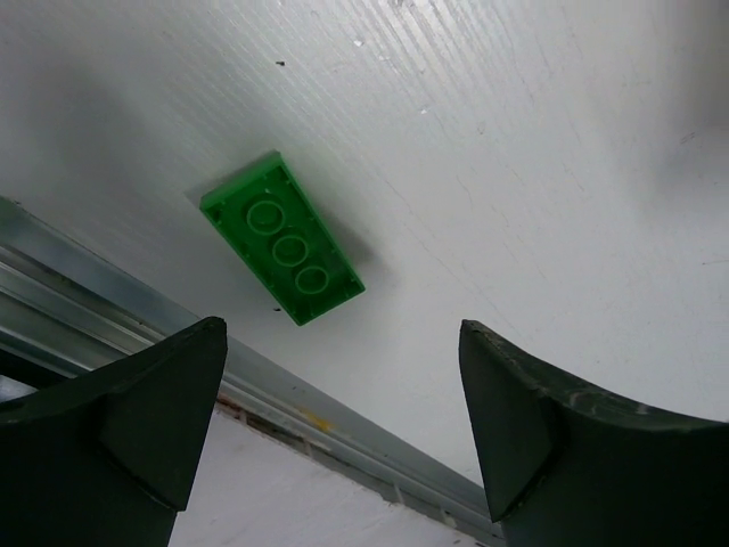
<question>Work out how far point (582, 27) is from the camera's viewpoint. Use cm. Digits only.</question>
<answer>15.4</answer>
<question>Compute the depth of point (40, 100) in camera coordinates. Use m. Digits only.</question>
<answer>0.128</answer>
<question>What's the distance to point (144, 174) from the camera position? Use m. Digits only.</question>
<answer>0.147</answer>
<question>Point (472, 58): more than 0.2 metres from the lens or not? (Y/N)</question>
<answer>N.</answer>
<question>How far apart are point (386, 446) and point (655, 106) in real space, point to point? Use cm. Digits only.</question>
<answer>22.3</answer>
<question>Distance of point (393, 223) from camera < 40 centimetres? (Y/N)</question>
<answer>Y.</answer>
